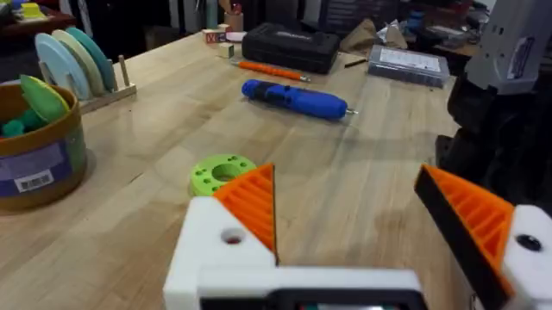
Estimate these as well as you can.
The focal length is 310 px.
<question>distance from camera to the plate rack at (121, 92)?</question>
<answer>586mm.</answer>
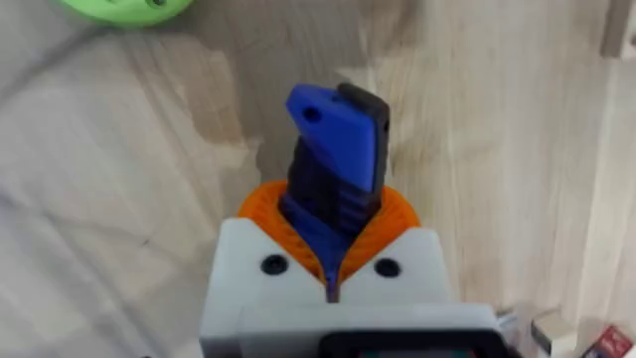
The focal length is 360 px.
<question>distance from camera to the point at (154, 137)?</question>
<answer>229mm.</answer>
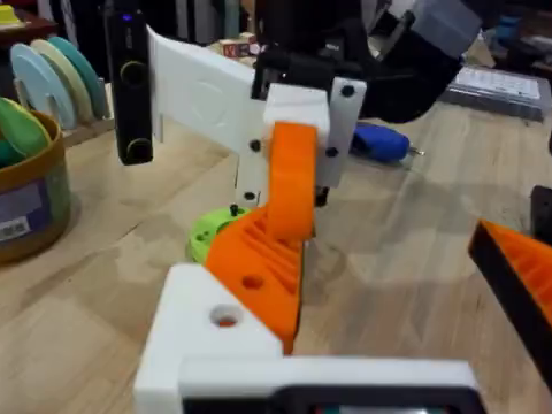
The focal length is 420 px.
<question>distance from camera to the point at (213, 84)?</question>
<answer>278mm.</answer>
